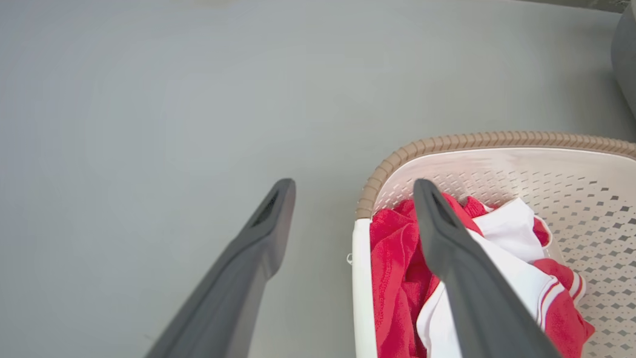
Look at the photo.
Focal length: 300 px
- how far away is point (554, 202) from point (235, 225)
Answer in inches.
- Looks like 12.8 inches.
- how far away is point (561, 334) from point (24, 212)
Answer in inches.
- Looks like 20.1 inches.
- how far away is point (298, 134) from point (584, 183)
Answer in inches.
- Looks like 11.7 inches.
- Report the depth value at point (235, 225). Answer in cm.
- I'd say 30.8 centimetres.
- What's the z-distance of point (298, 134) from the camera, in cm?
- Maybe 35.2 centimetres.
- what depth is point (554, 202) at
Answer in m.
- Roughly 0.275 metres from the viewpoint.
